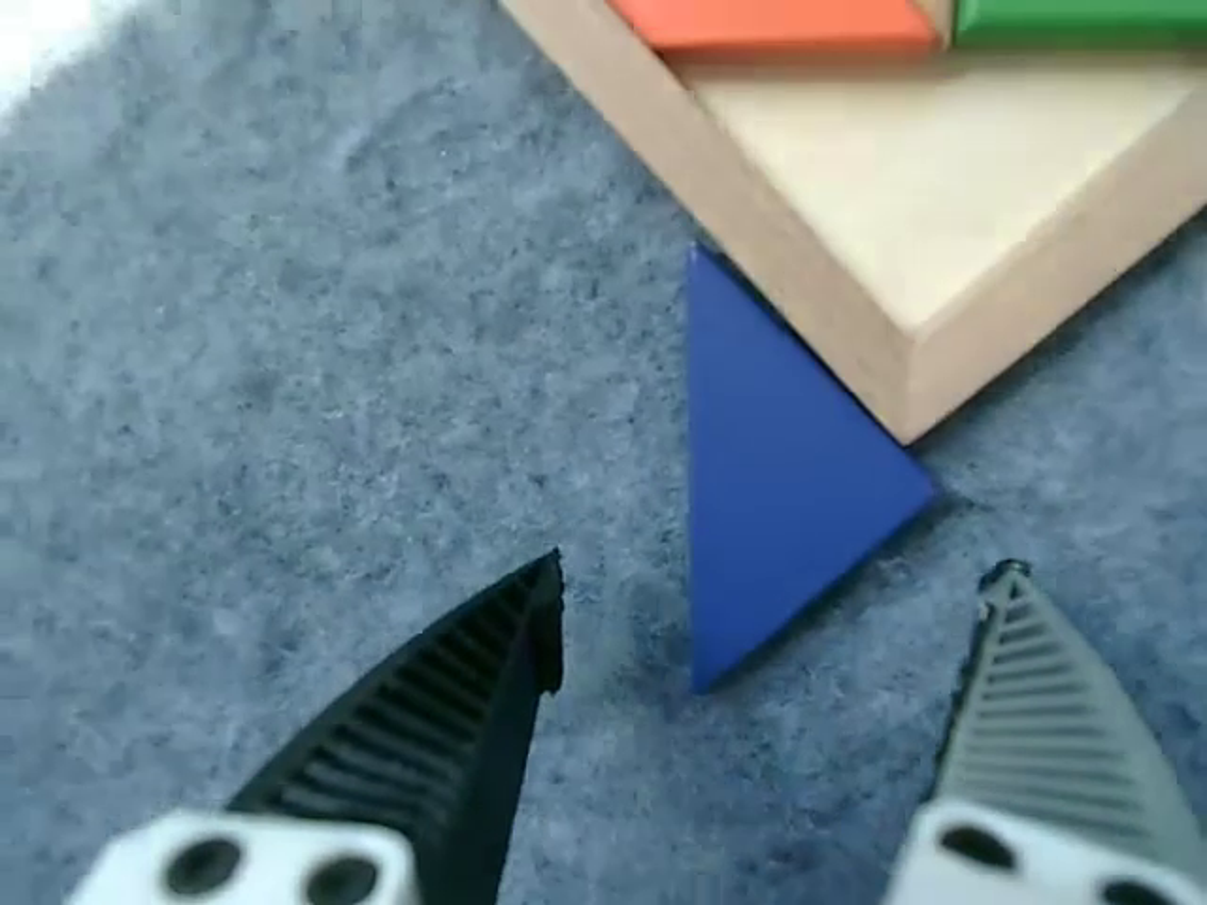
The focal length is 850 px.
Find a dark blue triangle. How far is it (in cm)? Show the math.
Pixel: (783, 472)
Opposite edges: (689, 468), (923, 466)
Size in the image = sqrt((923 - 689)^2 + (468 - 466)^2) = 234 px
Actual size ≈ 3.1 cm
Depth = focal length * actual size / size in the image = 850 * 3.1 / 234 = 11.3 cm
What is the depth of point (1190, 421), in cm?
11.4
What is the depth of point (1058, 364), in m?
0.116
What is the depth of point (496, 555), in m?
0.137
